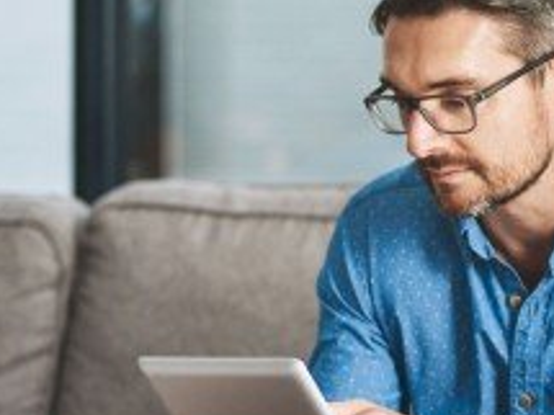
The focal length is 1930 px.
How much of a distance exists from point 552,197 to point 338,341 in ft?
0.87

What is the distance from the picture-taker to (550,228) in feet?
6.01

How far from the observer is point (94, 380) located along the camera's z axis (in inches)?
96.5

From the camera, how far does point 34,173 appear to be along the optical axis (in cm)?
316

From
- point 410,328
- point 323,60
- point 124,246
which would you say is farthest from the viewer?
point 323,60

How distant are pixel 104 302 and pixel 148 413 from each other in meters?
0.16

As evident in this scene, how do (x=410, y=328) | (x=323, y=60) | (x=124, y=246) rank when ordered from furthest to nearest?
(x=323, y=60)
(x=124, y=246)
(x=410, y=328)

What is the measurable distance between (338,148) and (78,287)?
69 cm

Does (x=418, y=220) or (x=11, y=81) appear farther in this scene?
(x=11, y=81)

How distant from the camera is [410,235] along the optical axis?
1930 mm

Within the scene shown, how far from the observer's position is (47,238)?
2.53 meters

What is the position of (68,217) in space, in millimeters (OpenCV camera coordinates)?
(-279, 14, 2580)

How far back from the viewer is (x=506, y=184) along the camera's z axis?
1.74 metres

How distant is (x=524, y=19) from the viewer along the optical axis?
1726mm

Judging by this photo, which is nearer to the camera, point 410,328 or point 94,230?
point 410,328

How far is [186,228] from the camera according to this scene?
8.19 feet

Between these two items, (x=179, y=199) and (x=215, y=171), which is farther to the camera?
(x=215, y=171)

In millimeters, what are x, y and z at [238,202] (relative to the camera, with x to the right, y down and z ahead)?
(-51, -7, 2531)

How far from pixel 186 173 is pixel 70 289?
25.4 inches

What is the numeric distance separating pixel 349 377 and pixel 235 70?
132 cm

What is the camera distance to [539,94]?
1.75m

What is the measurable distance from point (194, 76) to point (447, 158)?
4.82 feet

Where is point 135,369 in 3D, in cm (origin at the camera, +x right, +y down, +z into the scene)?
(-18, 20, 243)
